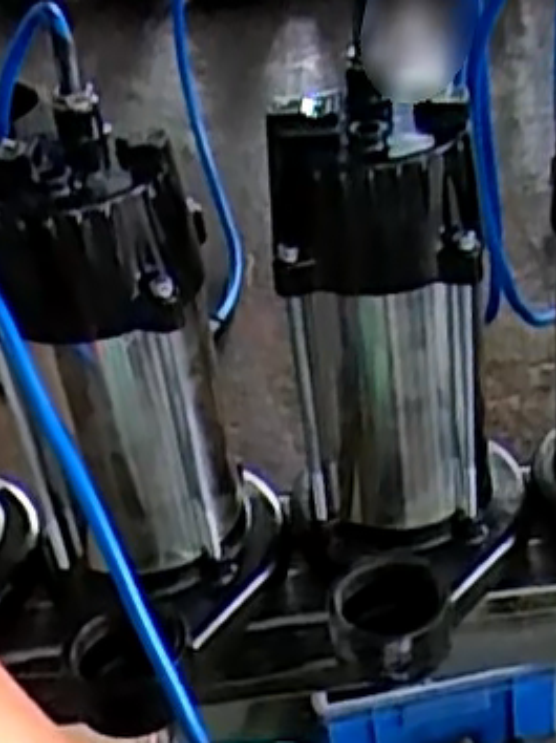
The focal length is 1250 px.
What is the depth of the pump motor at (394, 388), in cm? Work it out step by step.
Opposite edges: (340, 93), (427, 672)
Actual size ≈ 26.5 cm
Size in pixels = √((427 − 340)² + (672 − 93)²) = 585 px
Depth = focal length × actual size ÷ size in pixels = 1250 × 26.5 ÷ 585 = 56.6 cm
